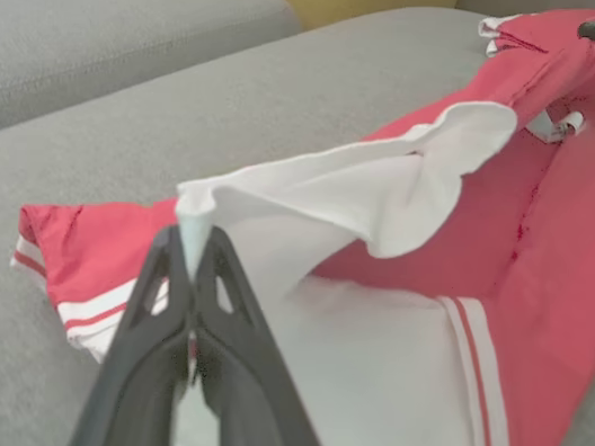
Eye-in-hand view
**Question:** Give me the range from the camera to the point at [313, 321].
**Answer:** The point at [313, 321] is at a depth of 22.2 centimetres.

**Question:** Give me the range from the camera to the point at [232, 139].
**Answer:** The point at [232, 139] is at a depth of 34.0 centimetres.

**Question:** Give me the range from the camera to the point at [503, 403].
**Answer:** The point at [503, 403] is at a depth of 21.2 centimetres.

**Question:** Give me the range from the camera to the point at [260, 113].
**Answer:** The point at [260, 113] is at a depth of 37.4 centimetres.

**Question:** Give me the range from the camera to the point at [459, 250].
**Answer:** The point at [459, 250] is at a depth of 27.8 centimetres.

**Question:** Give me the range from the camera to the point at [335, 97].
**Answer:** The point at [335, 97] is at a depth of 40.5 centimetres.

